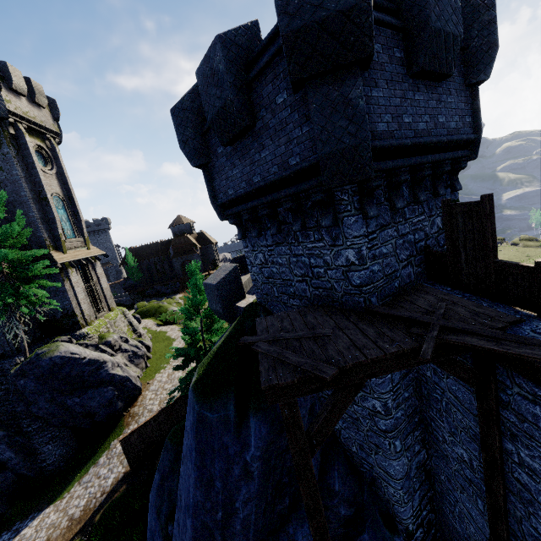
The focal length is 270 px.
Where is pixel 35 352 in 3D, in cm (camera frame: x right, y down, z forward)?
(-1462, 508, 1686)

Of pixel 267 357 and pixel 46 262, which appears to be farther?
pixel 46 262

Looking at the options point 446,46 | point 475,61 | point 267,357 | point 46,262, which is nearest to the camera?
point 267,357

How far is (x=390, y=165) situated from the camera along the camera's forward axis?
17.5 ft

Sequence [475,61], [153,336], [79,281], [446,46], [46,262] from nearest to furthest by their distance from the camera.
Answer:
[446,46], [475,61], [46,262], [79,281], [153,336]

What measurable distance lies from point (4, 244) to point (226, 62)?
61.3ft

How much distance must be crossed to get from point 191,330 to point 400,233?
45.8ft

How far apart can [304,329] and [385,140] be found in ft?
13.2

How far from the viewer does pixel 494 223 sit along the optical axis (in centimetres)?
488

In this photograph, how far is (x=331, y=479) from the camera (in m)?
7.72

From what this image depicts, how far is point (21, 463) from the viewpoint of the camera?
58.0 feet

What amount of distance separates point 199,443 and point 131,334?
80.8 feet

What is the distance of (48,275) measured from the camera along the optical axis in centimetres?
2120

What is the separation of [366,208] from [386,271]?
1590 millimetres

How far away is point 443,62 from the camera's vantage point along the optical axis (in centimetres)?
559

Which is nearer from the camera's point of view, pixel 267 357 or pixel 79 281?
pixel 267 357

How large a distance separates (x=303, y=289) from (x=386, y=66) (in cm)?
508

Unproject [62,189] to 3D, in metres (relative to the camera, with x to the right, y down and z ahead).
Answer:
(-18.46, -7.18, 24.06)

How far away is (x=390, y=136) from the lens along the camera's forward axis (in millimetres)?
5199

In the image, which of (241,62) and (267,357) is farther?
(241,62)

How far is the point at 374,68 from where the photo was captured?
487 cm

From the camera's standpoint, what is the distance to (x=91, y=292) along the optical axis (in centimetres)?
2523

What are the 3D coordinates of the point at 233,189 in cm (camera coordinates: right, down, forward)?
(-107, -235, 787)
